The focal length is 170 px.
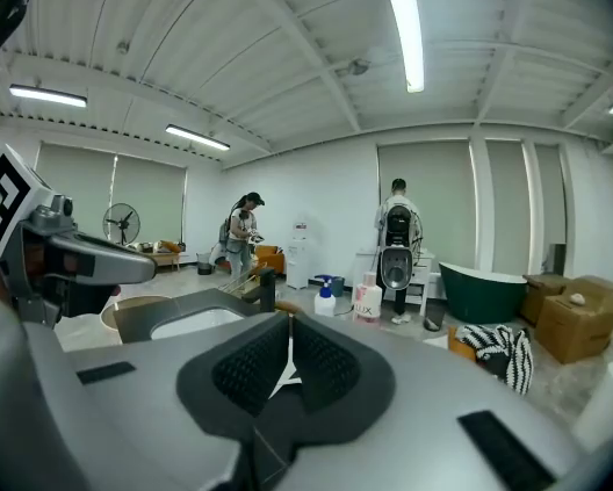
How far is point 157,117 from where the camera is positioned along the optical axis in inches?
73.14

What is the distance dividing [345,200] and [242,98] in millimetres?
2256

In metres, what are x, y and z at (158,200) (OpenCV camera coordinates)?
(-3.410, -0.988, 3.170)

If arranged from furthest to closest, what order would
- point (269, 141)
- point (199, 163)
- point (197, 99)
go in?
point (199, 163) > point (269, 141) > point (197, 99)

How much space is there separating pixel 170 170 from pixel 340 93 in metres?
4.044

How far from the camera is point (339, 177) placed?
2.930 m

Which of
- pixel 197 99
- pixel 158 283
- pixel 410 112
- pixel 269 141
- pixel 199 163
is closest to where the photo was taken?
pixel 197 99

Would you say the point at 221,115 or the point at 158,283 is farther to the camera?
the point at 158,283

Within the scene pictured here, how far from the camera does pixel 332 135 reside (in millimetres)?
2681

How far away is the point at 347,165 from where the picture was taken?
2837 millimetres

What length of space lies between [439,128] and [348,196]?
6.178 feet

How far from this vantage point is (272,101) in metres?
1.955

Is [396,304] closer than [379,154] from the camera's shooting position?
Yes

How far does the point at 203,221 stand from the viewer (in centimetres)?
407.8

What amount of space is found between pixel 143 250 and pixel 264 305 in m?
3.969

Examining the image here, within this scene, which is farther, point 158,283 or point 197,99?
point 158,283

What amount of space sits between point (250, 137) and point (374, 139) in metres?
2.234

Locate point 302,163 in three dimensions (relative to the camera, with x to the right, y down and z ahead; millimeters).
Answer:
(-68, -1636, 3244)

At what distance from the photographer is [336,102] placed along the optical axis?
1.994 m

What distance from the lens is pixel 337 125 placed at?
260.9 cm

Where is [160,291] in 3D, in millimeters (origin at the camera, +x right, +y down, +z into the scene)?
(-2219, 767, 2176)

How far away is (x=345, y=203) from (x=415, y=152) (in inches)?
56.53

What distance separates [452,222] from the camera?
7.297 ft
